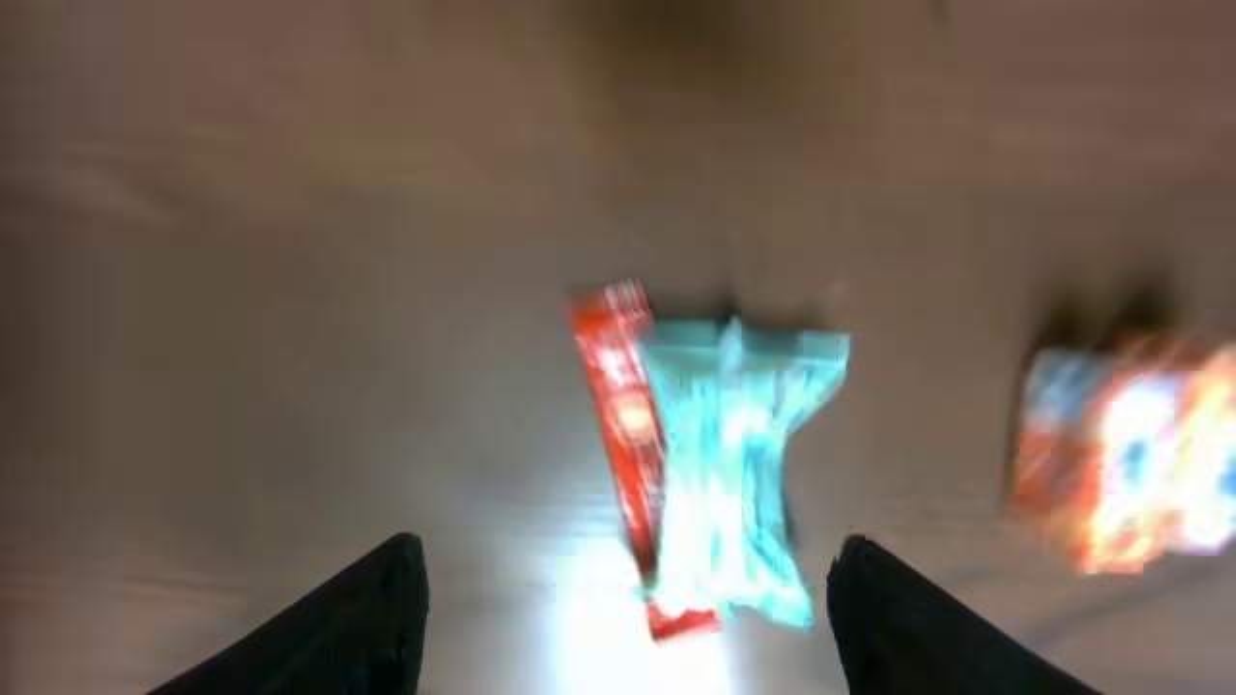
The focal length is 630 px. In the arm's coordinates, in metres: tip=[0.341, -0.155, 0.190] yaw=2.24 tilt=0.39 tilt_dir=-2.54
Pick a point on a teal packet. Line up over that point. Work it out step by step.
Teal packet: at (734, 464)
Where the gripper would land: (607, 393)
Offset right in the image ≈ 0.057 m
Offset up in the image ≈ -0.031 m
Image right, in the arm's axes = (cos(yaw), sin(yaw)) = (cos(2.24), sin(2.24)) = (-0.620, 0.784)
Image up, in the arm's axes = (-sin(yaw), cos(yaw)) = (-0.784, -0.620)
Move = offset right * image right + offset up * image up = 0.057 * (-0.620, 0.784) + (-0.031) * (-0.784, -0.620) = (-0.011, 0.064) m
Target = tip + move = (0.341, -0.155) + (-0.011, 0.064) = (0.330, -0.091) m
Length of the move = sqrt((-0.011)^2 + 0.064^2) = 0.065 m
Lined up to begin with (within 0.02 m)? 0.065 >= 0.02, so no
